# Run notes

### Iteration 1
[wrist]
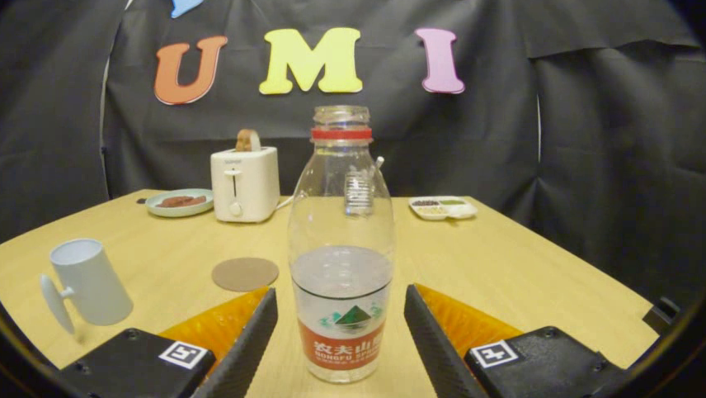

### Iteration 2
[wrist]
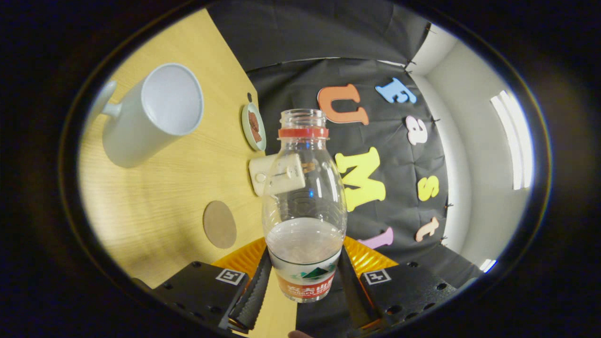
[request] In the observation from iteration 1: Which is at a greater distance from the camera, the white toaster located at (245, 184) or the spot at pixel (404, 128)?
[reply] spot at pixel (404, 128)
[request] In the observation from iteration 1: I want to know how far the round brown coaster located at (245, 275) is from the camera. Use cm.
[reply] 36.5
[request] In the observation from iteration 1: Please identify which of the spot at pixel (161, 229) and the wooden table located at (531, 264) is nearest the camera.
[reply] wooden table located at (531, 264)
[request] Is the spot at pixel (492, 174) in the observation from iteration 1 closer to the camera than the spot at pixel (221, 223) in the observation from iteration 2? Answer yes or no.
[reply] No.
